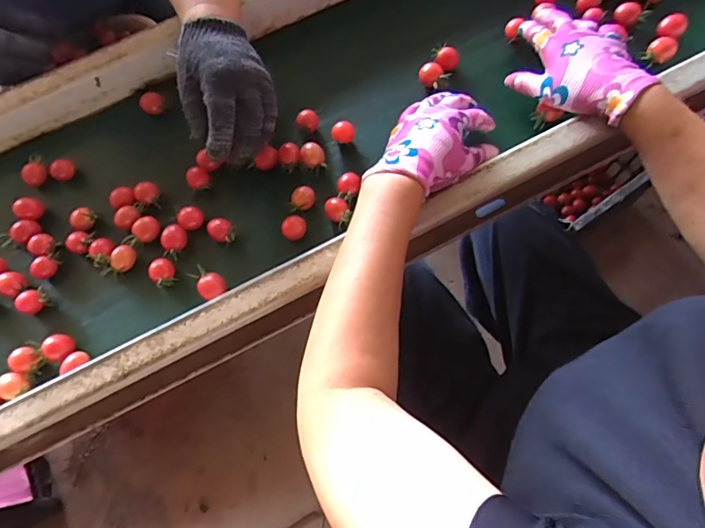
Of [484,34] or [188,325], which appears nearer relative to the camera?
[188,325]

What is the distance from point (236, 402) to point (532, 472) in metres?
0.765

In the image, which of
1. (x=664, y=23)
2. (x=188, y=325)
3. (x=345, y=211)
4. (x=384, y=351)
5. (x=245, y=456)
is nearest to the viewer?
(x=384, y=351)

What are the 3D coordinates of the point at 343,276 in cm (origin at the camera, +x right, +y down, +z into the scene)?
(-0.7, 1.0, 38.2)

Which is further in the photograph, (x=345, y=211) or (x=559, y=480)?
(x=345, y=211)

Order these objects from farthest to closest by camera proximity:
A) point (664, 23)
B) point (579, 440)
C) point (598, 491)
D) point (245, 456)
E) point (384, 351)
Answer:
1. point (245, 456)
2. point (664, 23)
3. point (384, 351)
4. point (579, 440)
5. point (598, 491)

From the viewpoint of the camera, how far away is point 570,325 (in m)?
0.611

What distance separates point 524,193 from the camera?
21.38 inches

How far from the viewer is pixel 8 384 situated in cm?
46.7

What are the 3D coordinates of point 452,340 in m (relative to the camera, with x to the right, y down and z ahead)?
(0.135, 0.104, 0.640)

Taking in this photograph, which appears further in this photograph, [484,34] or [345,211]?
[484,34]

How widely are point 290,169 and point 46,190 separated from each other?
0.969 ft

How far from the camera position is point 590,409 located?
27.4 cm

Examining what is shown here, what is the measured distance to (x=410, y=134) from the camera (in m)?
0.454

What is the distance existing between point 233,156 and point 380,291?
0.752 feet

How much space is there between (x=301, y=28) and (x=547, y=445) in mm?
565

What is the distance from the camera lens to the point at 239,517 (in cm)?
90.4

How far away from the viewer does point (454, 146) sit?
44.8 cm

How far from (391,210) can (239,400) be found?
693 mm

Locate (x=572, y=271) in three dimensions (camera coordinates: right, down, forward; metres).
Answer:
(0.293, 0.010, 0.632)

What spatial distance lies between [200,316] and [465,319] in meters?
0.374

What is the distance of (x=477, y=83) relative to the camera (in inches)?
21.68

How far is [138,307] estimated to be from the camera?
50.8cm
